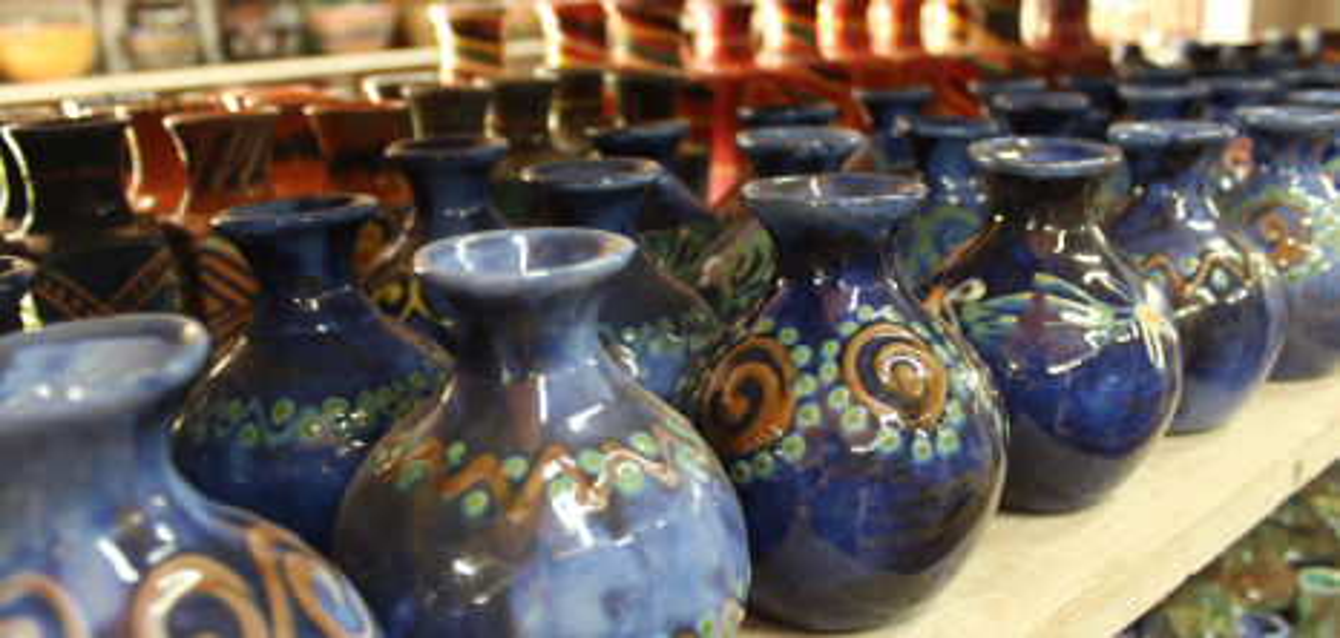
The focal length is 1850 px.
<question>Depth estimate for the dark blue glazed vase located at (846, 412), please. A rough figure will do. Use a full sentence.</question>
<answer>In this image, the depth of the dark blue glazed vase located at (846, 412) is roughly 0.58 metres.</answer>
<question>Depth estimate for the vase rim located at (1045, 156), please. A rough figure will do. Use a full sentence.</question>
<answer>In this image, the depth of the vase rim located at (1045, 156) is roughly 0.70 metres.</answer>
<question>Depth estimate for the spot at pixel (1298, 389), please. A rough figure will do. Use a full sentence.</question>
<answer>In this image, the depth of the spot at pixel (1298, 389) is roughly 0.86 metres.</answer>
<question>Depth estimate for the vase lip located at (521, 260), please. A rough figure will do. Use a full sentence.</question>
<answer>In this image, the depth of the vase lip located at (521, 260) is roughly 0.55 metres.</answer>
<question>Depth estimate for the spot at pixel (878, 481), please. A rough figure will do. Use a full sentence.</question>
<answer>In this image, the depth of the spot at pixel (878, 481) is roughly 0.58 metres.</answer>
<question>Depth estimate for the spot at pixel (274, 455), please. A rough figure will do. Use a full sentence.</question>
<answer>In this image, the depth of the spot at pixel (274, 455) is roughly 0.58 metres.</answer>
